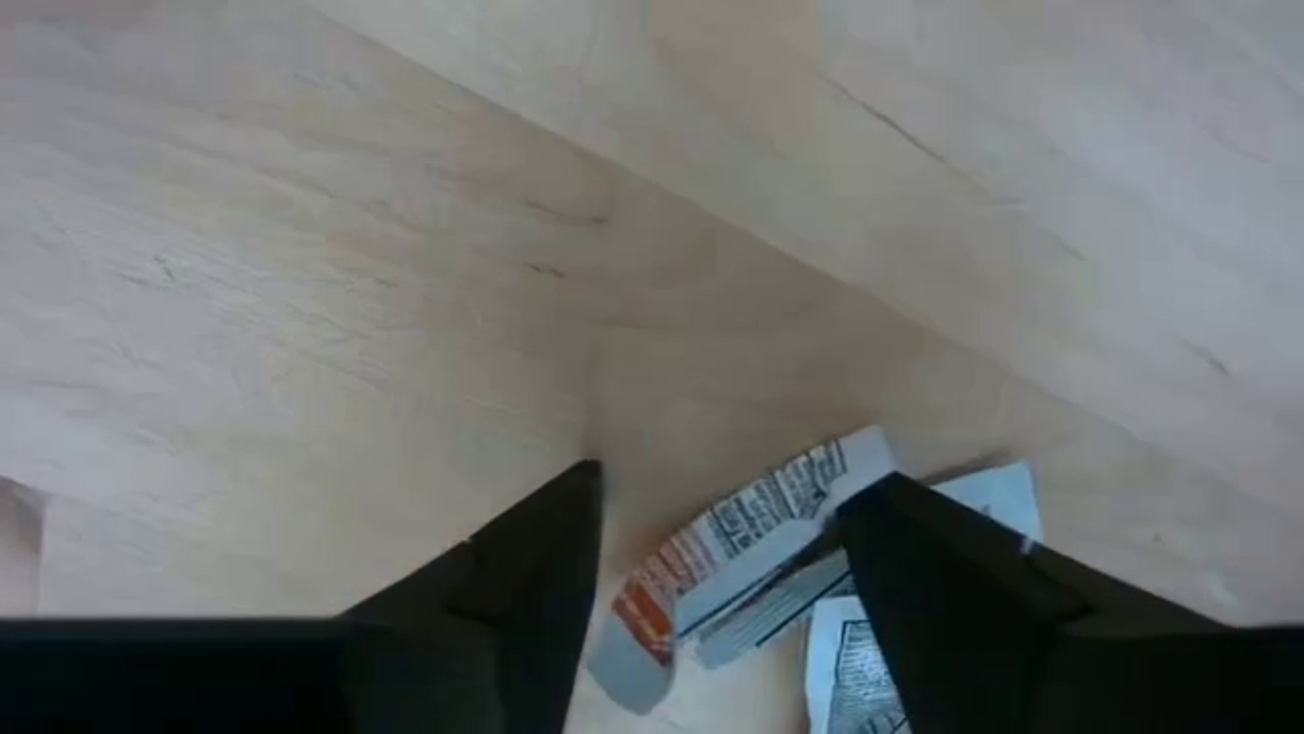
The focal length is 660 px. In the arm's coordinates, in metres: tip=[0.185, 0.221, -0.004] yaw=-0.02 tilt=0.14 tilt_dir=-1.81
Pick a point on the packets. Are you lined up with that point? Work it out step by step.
Packets: at (765, 539)
Going straight down, the gripper lands at: (720, 482)
Error right in the picture: about 0.006 m
Error up in the picture: about -0.001 m
Picture right, in the arm's axes = (cos(yaw), sin(yaw)) = (cos(-0.02), sin(-0.02)) = (1.000, -0.020)
Picture up, in the arm's axes = (-sin(yaw), cos(yaw)) = (0.020, 1.000)
Move = error right * picture right + error up * picture up = 0.006 * (1.000, -0.020) + (-0.001) * (0.020, 1.000) = (0.006, -0.001) m
Goal = tip + move = (0.185, 0.221) + (0.006, -0.001) = (0.191, 0.220) m
Length of the move = sqrt(0.006^2 + (-0.001)^2) = 0.006 m
Lined up (within 0.02 m)? 0.006 < 0.02, so yes
